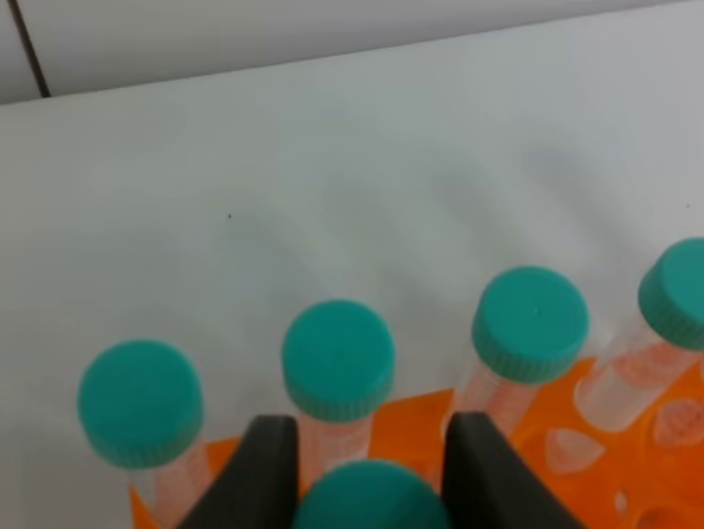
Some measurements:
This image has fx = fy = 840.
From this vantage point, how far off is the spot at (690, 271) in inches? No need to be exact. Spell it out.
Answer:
Six inches
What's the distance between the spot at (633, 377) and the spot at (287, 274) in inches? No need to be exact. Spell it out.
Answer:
Five inches
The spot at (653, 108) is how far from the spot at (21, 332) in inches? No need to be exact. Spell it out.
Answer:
Ten inches
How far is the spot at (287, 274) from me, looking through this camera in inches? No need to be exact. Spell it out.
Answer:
Twelve inches
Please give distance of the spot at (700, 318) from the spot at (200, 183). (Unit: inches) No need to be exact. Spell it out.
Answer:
Eight inches
